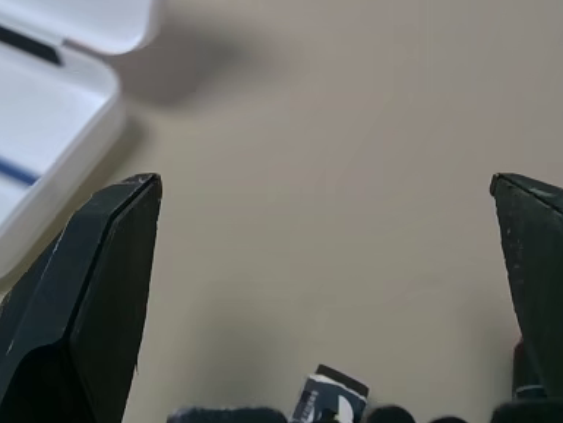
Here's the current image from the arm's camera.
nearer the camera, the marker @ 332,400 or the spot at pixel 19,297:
spot at pixel 19,297
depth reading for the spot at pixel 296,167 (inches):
8
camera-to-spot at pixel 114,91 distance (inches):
8
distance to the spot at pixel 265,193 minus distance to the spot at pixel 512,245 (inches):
3
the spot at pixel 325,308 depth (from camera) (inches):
7
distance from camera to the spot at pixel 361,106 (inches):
9
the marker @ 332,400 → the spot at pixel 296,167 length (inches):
3
